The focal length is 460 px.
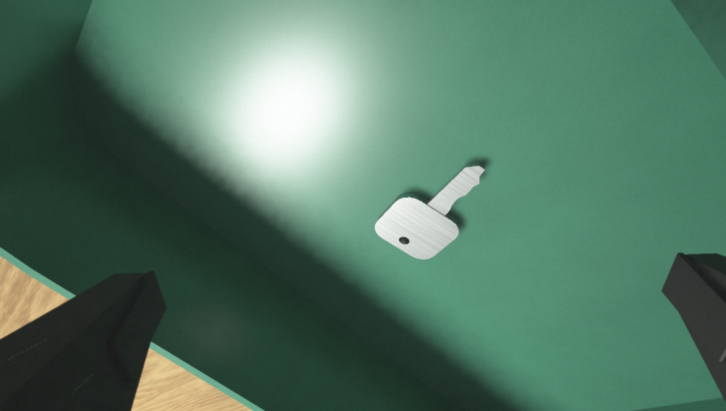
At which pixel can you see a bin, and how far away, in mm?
[345,124], 140 mm

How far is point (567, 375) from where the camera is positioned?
19.5cm

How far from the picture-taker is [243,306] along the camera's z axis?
0.186m

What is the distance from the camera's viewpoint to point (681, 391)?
18.2cm

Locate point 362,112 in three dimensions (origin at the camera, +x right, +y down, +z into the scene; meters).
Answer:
(0.000, -0.027, 0.135)

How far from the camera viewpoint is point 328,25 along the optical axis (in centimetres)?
12.0

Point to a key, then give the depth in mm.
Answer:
[427,216], 152 mm

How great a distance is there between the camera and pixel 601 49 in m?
0.106

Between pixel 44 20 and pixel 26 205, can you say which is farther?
pixel 26 205

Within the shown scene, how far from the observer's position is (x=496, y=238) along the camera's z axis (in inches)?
6.06

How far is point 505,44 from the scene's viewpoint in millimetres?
111

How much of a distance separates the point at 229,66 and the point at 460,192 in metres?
0.079

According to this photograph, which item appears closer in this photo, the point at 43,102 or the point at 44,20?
the point at 44,20

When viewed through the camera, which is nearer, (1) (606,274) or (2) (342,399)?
(1) (606,274)

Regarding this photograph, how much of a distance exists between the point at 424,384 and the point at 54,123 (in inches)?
7.67

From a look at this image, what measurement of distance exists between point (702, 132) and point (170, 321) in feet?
0.563

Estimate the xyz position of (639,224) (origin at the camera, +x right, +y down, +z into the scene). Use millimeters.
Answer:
(81, 6, 135)

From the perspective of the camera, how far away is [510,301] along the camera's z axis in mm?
173
